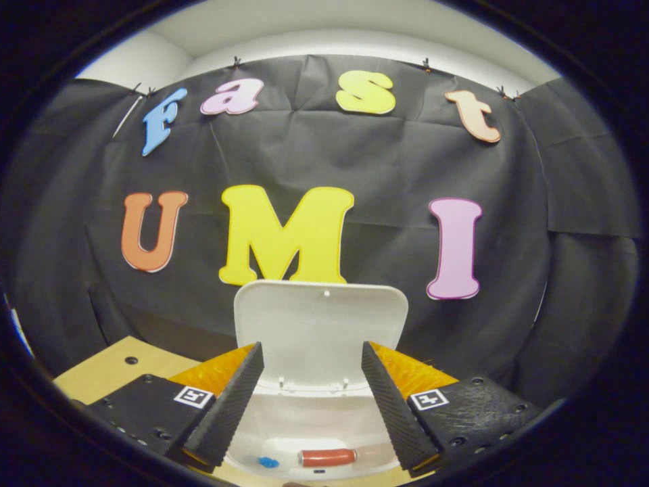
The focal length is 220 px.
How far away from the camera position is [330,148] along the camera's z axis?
548 millimetres

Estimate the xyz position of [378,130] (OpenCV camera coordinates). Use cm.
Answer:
(16.0, -37.6, 54.3)

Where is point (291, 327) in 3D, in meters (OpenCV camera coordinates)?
(-0.036, 0.103, 0.218)

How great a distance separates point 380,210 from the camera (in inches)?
21.00

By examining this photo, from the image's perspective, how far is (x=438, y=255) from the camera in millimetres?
500

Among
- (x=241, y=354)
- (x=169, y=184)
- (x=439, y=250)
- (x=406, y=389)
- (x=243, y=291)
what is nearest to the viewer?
(x=406, y=389)

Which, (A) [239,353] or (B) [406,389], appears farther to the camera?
(A) [239,353]

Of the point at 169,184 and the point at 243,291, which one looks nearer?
the point at 243,291

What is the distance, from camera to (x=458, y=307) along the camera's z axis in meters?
0.508

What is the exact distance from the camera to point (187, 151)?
1.810 feet

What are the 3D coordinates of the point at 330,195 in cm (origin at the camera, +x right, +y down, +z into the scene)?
(1.7, -13.8, 53.9)

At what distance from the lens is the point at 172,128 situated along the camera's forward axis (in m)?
0.550

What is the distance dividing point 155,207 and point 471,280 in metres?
0.988

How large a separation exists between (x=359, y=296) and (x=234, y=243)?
43.5cm

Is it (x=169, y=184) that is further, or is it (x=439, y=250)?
(x=169, y=184)

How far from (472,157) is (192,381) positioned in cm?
77.1

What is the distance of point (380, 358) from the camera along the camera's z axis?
0.117 m

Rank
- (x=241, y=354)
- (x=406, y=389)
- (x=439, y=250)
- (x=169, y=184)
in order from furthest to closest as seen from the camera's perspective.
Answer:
(x=169, y=184) > (x=439, y=250) > (x=241, y=354) > (x=406, y=389)

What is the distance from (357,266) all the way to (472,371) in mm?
653

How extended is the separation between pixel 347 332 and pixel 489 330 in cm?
63.8

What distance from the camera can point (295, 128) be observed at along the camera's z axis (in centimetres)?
55.2

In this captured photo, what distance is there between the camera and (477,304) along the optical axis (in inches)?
20.00

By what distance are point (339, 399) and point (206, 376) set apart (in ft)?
0.818
